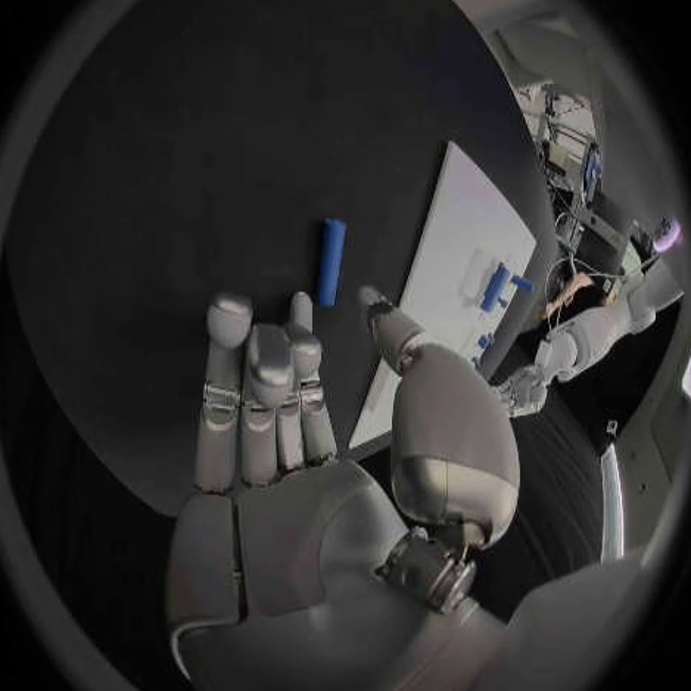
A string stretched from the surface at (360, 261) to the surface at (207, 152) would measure 5.1 inches.
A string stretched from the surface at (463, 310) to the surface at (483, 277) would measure 2.0 inches.
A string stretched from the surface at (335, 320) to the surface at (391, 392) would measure 6.3 inches.
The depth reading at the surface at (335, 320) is 7.2 inches.
